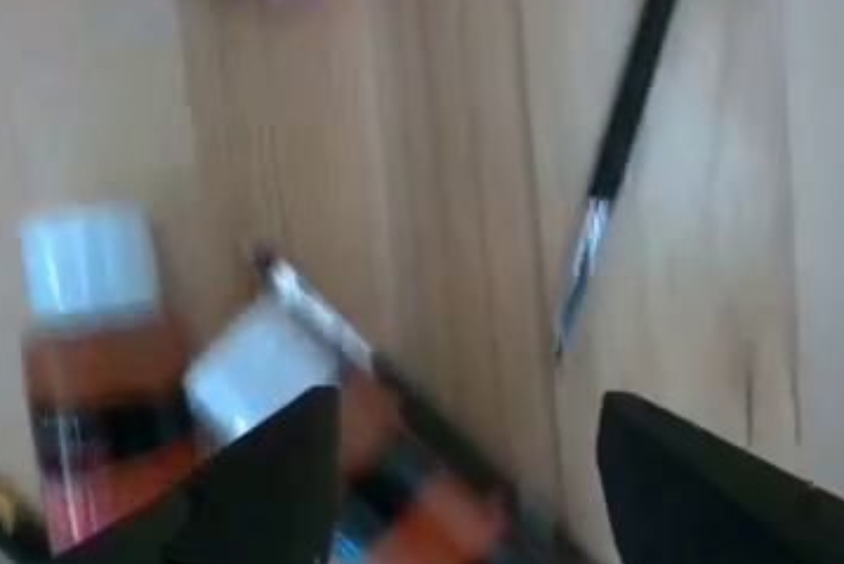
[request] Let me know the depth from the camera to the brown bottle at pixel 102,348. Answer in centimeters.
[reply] Roughly 15.5 cm.
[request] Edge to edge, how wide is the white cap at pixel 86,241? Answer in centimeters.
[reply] Somewhere near 2.5 cm.
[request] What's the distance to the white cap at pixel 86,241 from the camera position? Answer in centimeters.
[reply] Estimated at 15.5 cm.
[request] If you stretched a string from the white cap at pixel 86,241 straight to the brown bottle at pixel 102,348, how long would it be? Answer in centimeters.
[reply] That's roughly 2.2 cm.
